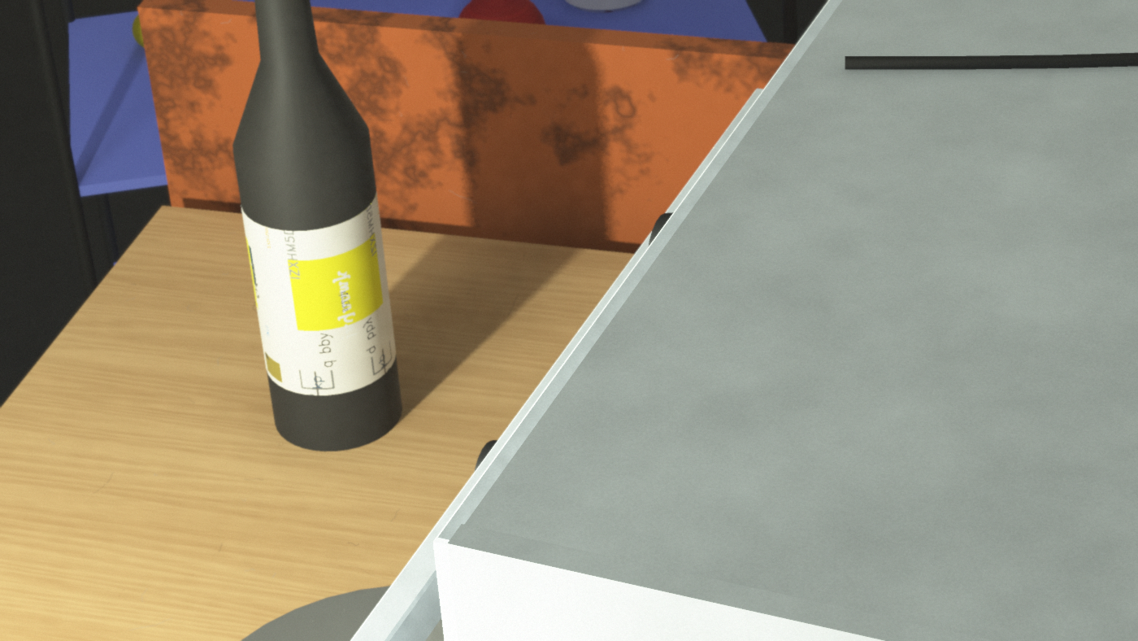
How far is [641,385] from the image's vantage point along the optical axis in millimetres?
715

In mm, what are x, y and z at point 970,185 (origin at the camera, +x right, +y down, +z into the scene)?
(124, -41, 793)

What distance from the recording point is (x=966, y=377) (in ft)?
2.323

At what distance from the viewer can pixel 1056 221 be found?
77.2 centimetres

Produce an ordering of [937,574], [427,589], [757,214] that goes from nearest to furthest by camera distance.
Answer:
[937,574], [757,214], [427,589]

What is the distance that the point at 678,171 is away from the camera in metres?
1.651

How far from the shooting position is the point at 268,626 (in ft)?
4.406

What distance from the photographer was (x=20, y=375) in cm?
288.9

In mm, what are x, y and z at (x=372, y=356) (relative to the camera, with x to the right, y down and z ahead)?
(-112, 21, 1472)

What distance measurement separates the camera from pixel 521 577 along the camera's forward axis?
0.656m

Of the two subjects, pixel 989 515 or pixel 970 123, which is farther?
pixel 970 123

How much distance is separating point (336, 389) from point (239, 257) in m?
0.239

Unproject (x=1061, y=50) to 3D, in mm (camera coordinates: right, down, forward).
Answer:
(165, -90, 862)

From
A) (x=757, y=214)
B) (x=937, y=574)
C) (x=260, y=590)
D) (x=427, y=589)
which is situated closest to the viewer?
(x=937, y=574)

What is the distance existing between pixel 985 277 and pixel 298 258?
2.379ft

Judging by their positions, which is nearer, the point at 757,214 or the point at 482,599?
the point at 482,599

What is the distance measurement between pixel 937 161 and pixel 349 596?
2.068 feet

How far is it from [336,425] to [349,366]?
0.041 m

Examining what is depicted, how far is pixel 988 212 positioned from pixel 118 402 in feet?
2.859

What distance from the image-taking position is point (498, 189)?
1698 mm

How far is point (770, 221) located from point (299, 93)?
643 millimetres

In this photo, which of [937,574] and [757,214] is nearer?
[937,574]

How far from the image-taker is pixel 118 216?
316.8cm
